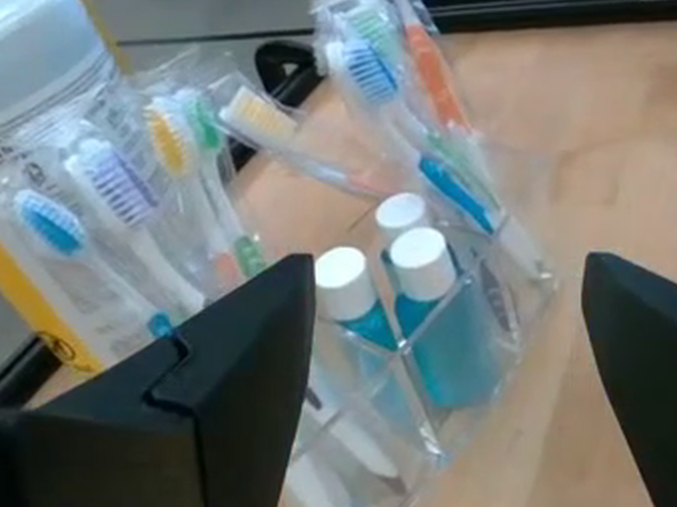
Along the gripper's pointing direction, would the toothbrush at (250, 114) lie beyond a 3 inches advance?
Yes
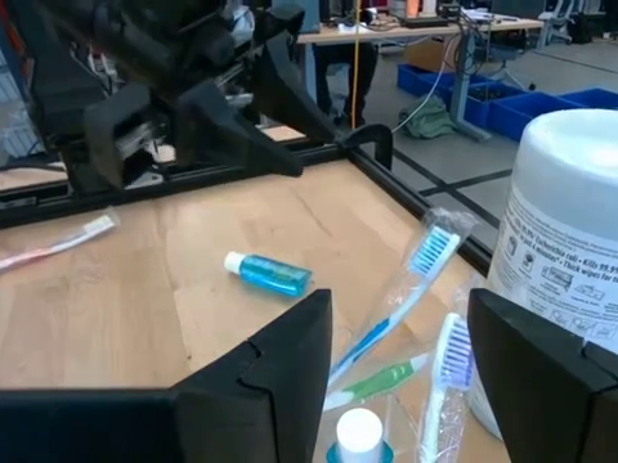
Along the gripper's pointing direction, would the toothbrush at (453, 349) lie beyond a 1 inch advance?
Yes
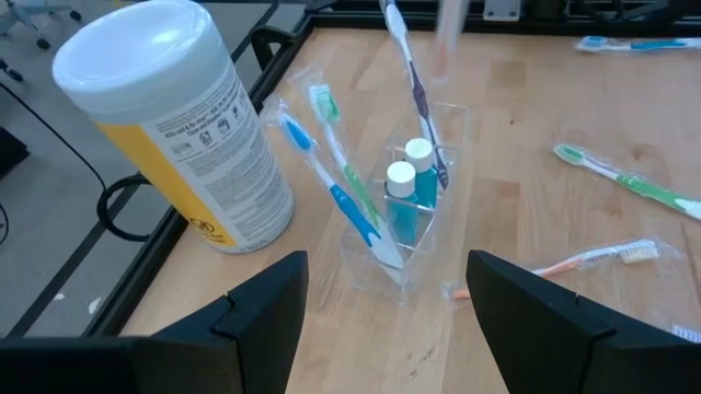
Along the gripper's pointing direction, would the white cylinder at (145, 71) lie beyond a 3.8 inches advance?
Yes
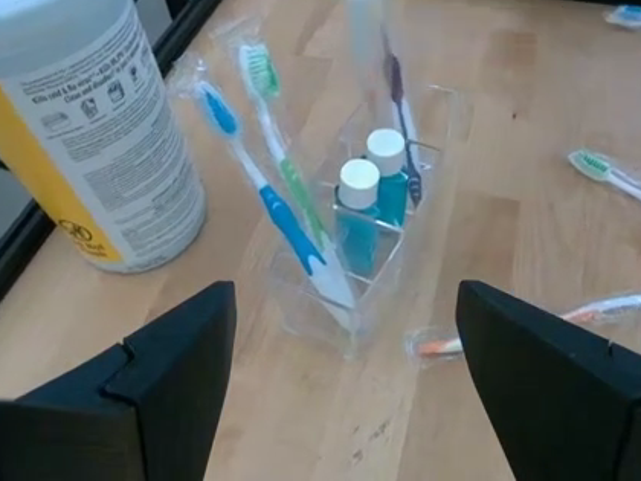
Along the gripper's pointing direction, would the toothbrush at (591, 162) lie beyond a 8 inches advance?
Yes
